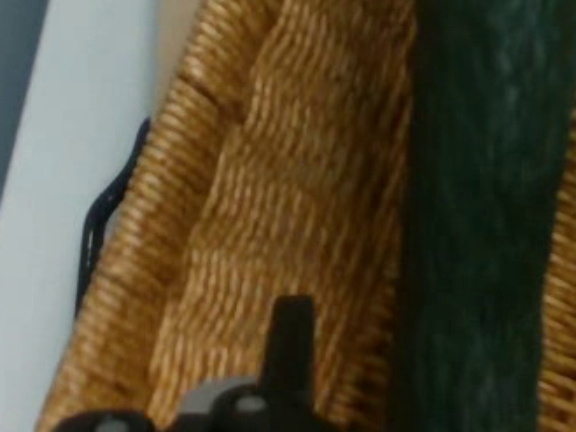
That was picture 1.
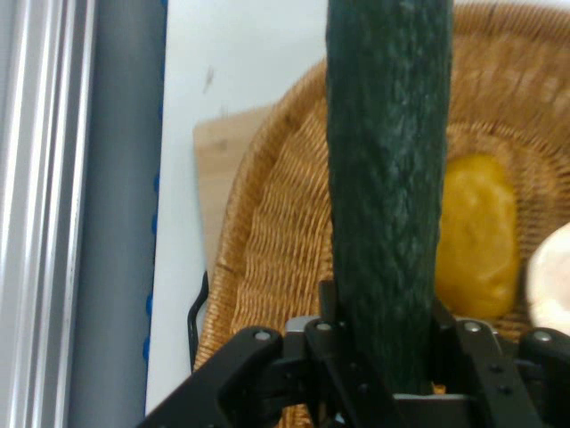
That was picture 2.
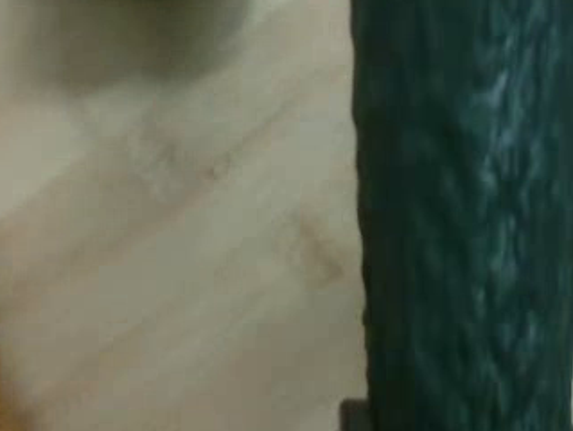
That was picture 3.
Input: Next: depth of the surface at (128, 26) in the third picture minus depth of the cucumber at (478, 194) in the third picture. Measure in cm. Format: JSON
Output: {"answer_cm": 17.9}
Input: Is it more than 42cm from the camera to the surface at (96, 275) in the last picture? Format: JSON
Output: {"answer": false}
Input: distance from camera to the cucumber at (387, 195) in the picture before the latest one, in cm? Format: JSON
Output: {"answer_cm": 13.2}
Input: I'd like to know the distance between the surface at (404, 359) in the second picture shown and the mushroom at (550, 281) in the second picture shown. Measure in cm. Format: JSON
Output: {"answer_cm": 16.8}
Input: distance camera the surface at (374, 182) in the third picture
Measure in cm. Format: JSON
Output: {"answer_cm": 14.1}
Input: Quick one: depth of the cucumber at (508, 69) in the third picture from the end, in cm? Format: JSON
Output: {"answer_cm": 20.7}
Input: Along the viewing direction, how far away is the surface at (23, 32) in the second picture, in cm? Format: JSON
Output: {"answer_cm": 55.1}
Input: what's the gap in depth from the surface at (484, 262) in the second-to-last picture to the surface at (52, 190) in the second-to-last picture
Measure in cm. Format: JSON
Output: {"answer_cm": 25.1}
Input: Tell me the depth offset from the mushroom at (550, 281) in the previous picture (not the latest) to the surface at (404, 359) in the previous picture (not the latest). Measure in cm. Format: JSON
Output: {"answer_cm": -13.3}
